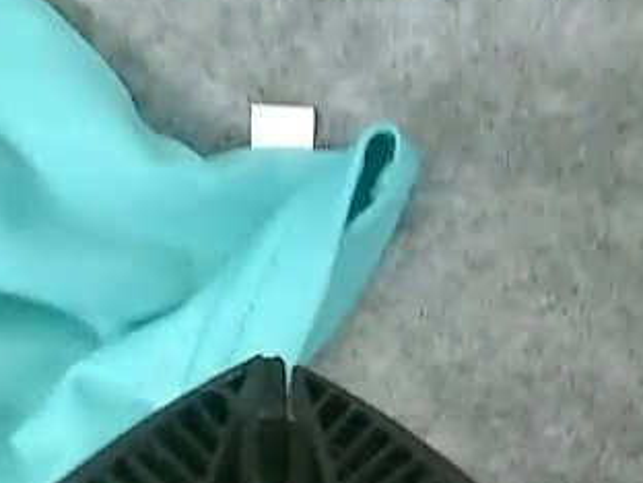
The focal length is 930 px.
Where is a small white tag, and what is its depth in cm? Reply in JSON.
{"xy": [283, 129], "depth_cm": 20.2}
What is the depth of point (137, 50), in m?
0.197
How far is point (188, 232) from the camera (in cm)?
18.7
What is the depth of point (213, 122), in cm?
20.1
